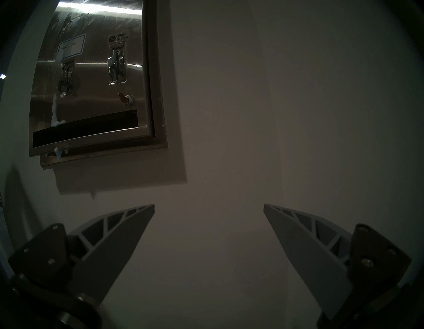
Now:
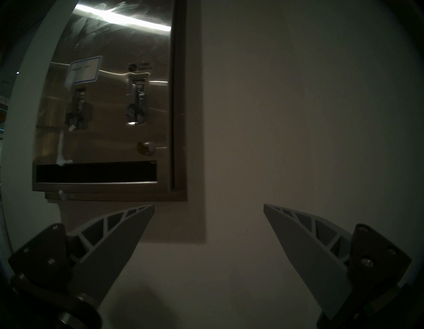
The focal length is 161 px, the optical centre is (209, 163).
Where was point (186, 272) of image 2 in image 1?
[172, 211]
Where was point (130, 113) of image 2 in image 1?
[112, 73]
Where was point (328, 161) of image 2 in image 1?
[285, 105]
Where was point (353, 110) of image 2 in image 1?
[308, 62]
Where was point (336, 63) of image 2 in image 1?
[291, 25]
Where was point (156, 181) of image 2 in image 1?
[138, 126]
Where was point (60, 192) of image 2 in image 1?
[56, 149]
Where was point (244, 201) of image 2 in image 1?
[216, 143]
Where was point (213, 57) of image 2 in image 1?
[181, 26]
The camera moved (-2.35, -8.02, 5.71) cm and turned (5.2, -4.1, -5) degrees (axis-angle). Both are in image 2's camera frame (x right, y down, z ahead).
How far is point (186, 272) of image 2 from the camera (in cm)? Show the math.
Same point in image 1: (172, 211)
Lens distortion: too large to triangulate
Depth by eye ~ 29.5 cm
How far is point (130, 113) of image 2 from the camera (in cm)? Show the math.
Same point in image 1: (112, 73)
Lens distortion: too large to triangulate
Depth by eye ~ 26.2 cm
